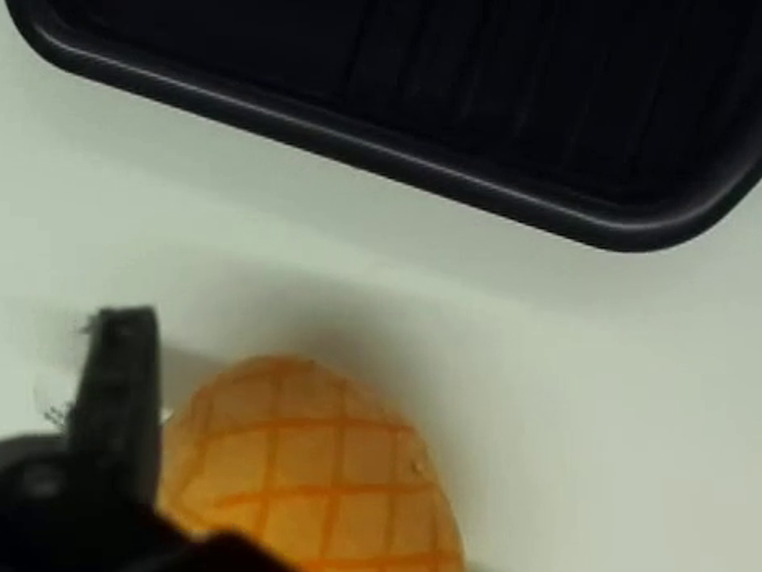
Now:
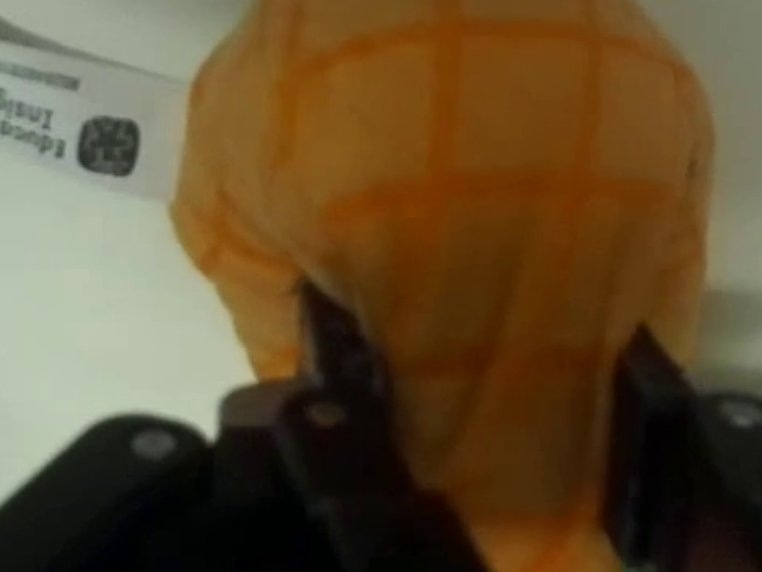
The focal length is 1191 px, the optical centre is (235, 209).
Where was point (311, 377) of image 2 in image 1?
on the gripper
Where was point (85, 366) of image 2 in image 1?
hidden
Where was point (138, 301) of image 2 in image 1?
hidden
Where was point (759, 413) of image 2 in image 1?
on the gripper
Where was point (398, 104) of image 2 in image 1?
[206, 485]
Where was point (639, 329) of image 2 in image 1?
on the gripper
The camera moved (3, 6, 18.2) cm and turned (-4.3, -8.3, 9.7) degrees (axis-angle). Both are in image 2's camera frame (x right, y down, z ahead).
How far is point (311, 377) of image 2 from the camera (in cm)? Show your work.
Same point in image 1: it moves with the camera, so can't triangulate
Depth ~ 14.3 cm
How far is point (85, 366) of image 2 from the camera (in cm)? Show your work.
Same point in image 1: hidden, so can't triangulate
Depth ~ 26.2 cm
